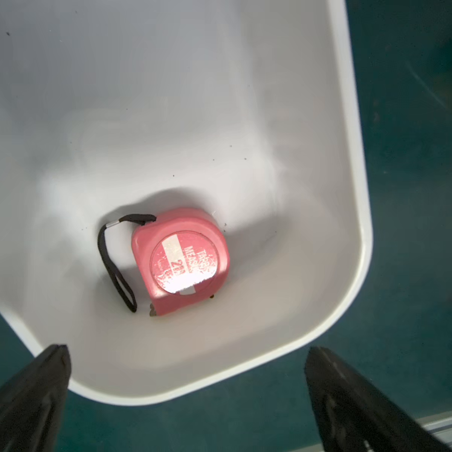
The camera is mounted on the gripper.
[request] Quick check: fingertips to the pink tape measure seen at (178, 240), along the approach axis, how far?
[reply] Roughly 68 millimetres ahead of the tips.
